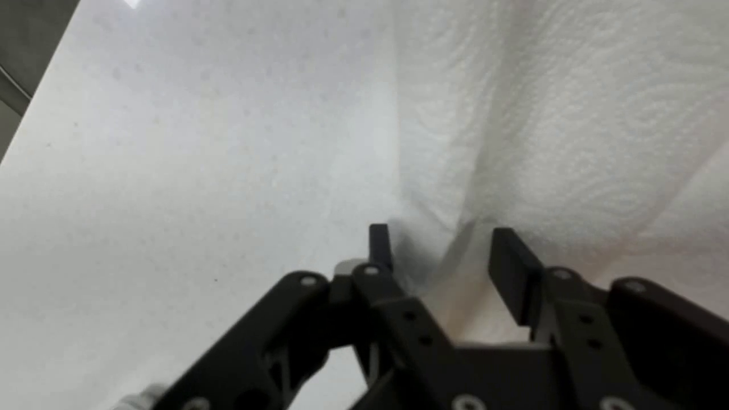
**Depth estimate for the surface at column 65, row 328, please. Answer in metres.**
About 0.296 metres from the camera.

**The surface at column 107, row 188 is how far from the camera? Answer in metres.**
Roughly 0.229 metres.

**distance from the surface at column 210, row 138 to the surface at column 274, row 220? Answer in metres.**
0.052 metres or so.

